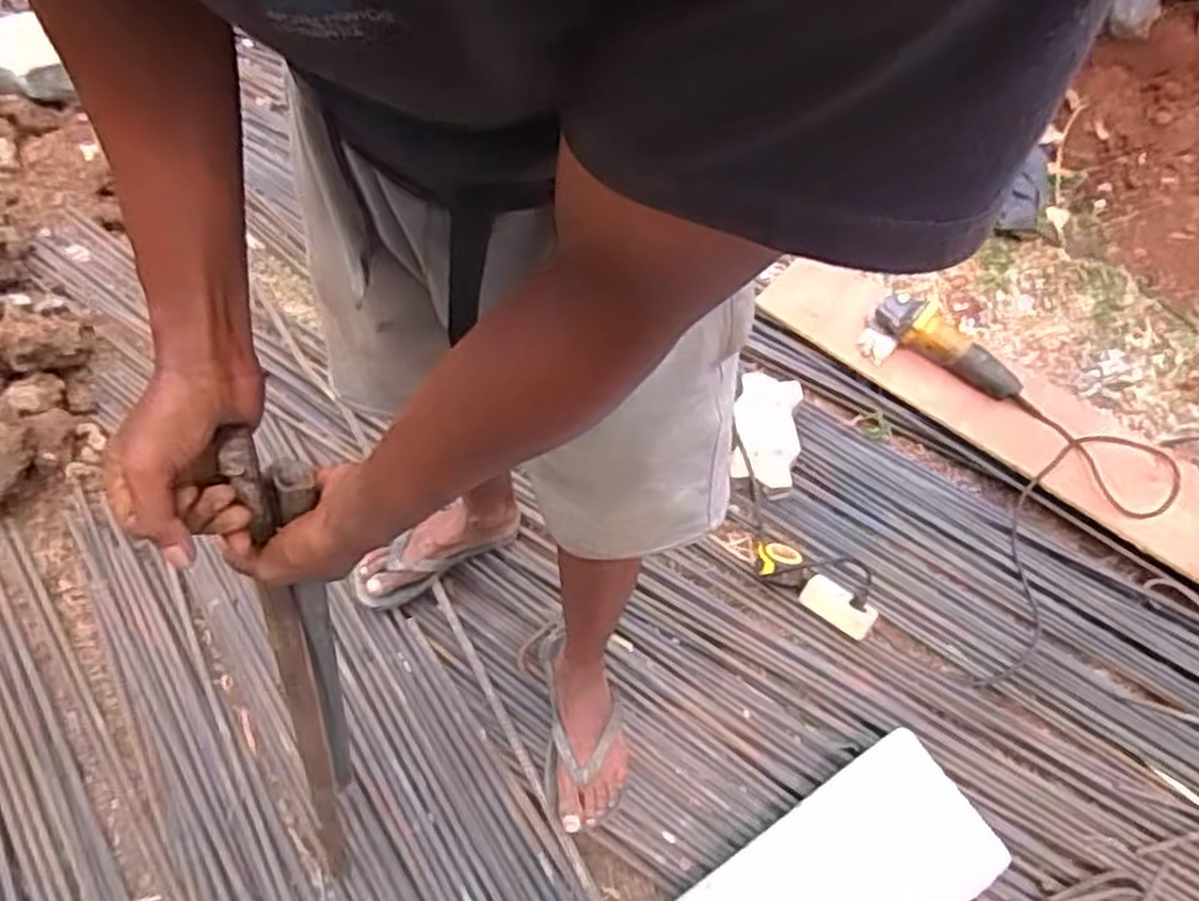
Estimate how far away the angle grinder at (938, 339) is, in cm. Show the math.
Endpoints: (876, 305), (1022, 388)
True size ≈ 30.2 cm
Apparent size = √((1022 − 876)² + (388 − 305)²) = 168 px
Focal length ≈ 850 px
Distance = focal length × true size / apparent size = 850 × 30.2 / 168 = 152.8 cm
